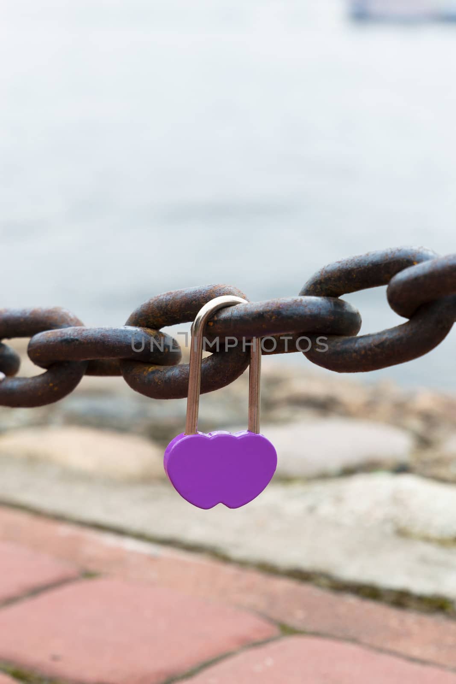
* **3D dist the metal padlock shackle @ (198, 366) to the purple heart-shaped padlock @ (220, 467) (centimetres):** 5.2
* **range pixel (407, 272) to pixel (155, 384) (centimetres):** 13.5
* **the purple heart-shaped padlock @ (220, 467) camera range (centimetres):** 53.9
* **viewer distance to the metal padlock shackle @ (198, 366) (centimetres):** 52.2
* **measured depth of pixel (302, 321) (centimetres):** 49.8
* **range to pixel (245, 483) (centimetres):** 54.3
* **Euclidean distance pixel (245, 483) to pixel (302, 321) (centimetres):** 9.2
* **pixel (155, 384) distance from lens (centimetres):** 54.3
